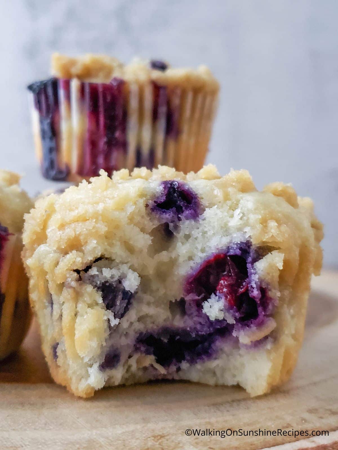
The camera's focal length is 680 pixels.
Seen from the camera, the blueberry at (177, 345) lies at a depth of 16 cm.
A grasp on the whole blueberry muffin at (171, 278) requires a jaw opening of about 7 cm.
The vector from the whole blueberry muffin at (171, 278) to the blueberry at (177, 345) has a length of 2 cm.
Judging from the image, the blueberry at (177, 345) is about 2 cm long.
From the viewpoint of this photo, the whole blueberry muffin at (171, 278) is 16 cm away.
